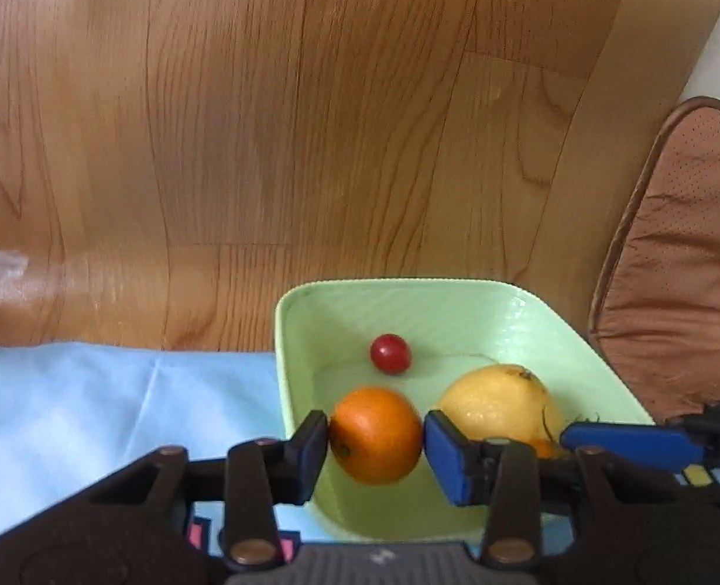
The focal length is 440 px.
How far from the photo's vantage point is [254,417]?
0.226 m

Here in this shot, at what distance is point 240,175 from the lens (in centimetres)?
26.0

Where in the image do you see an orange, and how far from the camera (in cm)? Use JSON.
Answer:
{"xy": [374, 434], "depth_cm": 13.5}

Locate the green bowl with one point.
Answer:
(295,362)

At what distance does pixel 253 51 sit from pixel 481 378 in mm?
207

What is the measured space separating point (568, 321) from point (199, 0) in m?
0.358

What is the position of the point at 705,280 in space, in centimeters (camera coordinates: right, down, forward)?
(32.4, -1.7, 31.7)

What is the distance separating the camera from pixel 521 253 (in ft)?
1.033

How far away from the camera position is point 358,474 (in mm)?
137

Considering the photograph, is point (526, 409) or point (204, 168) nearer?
point (526, 409)

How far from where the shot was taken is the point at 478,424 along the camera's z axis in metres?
0.175

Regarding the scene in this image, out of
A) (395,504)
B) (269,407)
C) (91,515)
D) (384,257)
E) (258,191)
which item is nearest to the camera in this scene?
(91,515)

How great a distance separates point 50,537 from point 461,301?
26.6 centimetres

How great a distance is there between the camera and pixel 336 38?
0.209 m

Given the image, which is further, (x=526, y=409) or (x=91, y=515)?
(x=526, y=409)

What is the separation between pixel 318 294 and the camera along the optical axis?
26.0 cm

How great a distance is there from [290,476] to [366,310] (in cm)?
17.7

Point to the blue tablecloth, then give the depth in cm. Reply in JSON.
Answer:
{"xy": [79, 403], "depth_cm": 21.2}

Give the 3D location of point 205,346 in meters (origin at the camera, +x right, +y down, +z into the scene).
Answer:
(-0.104, 0.035, 0.277)

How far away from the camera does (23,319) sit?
0.253 meters
